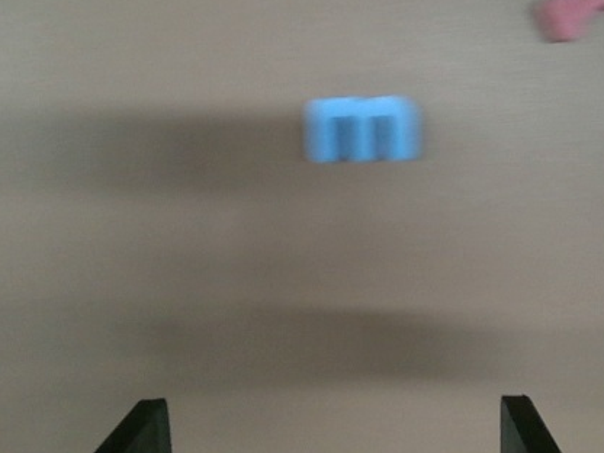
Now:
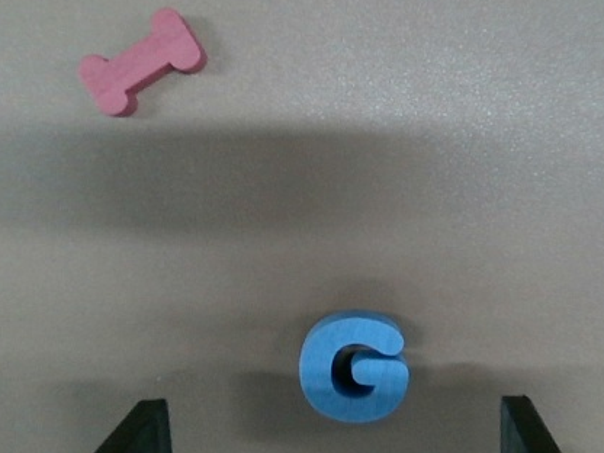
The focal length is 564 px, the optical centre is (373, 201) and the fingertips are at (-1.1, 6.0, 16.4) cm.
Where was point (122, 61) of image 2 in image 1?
[576, 0]
